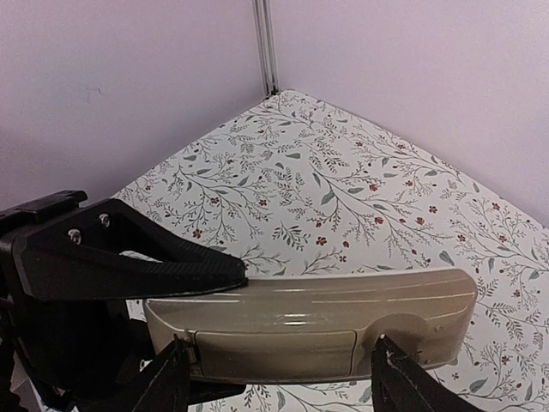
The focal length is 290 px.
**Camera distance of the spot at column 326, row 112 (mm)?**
682

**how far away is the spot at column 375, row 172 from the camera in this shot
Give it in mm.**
537

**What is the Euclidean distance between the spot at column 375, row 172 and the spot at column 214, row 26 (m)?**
0.493

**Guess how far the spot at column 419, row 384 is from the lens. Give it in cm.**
6.0

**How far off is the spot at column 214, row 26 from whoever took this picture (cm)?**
59.0

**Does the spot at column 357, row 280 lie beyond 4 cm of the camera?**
Yes.

